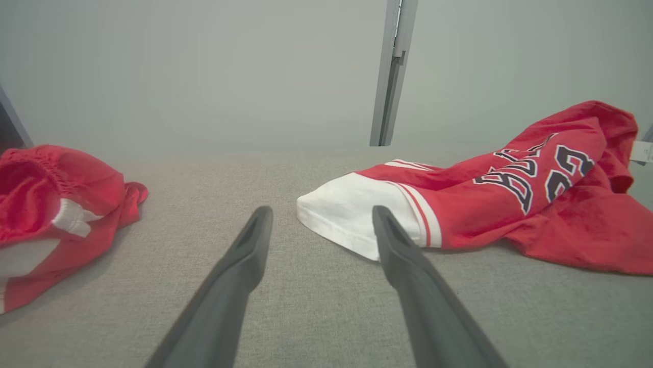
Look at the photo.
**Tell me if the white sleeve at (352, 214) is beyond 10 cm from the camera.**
yep

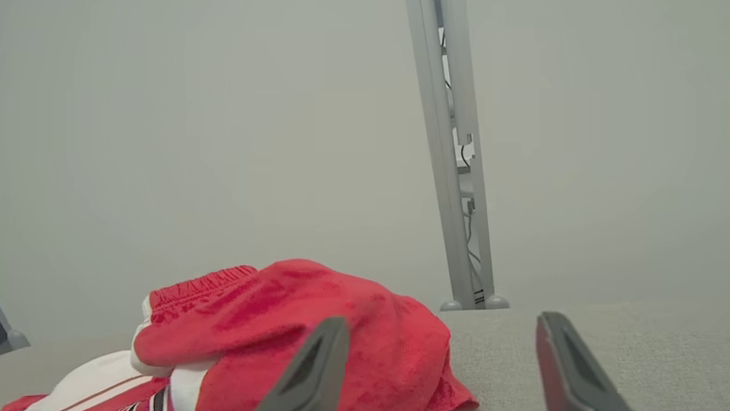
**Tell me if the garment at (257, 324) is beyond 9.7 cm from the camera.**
yep

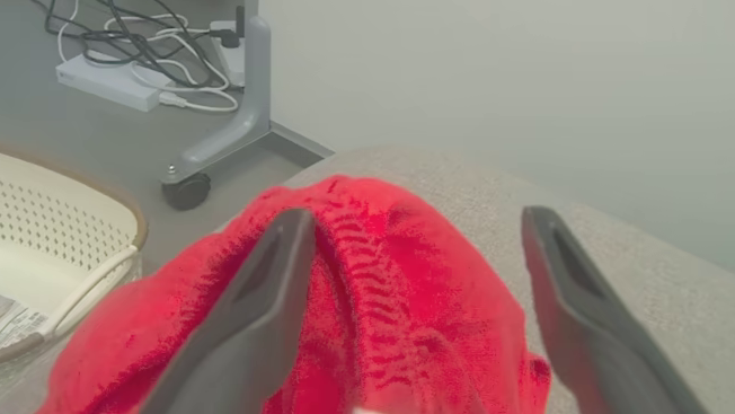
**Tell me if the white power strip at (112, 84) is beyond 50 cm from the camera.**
yep

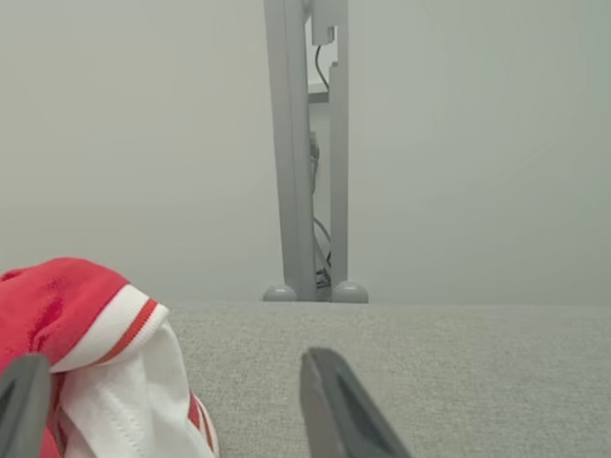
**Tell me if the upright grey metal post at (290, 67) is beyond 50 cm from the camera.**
yep

